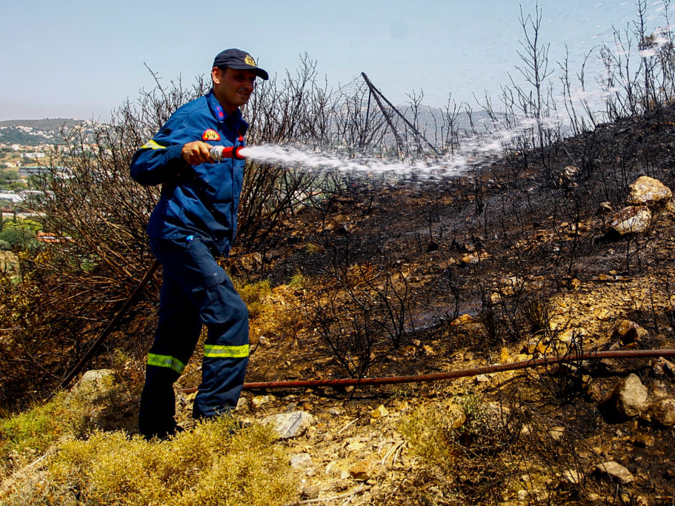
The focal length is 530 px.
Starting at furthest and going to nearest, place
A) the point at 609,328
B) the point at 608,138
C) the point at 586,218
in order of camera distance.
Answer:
the point at 608,138 → the point at 586,218 → the point at 609,328

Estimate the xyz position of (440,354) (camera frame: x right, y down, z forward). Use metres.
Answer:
(0.63, 0.62, 3.23)

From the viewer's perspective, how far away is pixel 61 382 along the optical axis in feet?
12.8

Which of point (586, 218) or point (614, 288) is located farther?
point (586, 218)

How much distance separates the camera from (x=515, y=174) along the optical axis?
7032 millimetres

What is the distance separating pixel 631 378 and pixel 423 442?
3.22 ft

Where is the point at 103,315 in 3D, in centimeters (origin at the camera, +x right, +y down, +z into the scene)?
(-236, 63, 540)

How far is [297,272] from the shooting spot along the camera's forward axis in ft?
19.0

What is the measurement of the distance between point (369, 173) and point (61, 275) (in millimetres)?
4780

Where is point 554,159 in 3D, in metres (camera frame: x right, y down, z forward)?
(2.96, -1.28, 7.23)

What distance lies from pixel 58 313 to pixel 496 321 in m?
4.03

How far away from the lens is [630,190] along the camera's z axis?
468cm

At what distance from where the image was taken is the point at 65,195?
6.17m

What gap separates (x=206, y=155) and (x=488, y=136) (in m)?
7.32

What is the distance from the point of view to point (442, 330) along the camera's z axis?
356 cm

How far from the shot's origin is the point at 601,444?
2.13 metres

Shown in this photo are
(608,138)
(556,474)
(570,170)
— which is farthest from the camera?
(608,138)

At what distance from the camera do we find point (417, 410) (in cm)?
254

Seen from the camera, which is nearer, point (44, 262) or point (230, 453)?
point (230, 453)

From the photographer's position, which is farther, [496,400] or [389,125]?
[389,125]

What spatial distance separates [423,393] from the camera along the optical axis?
282 centimetres

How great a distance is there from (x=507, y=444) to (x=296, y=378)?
1590mm

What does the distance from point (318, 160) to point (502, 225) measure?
8.93 ft
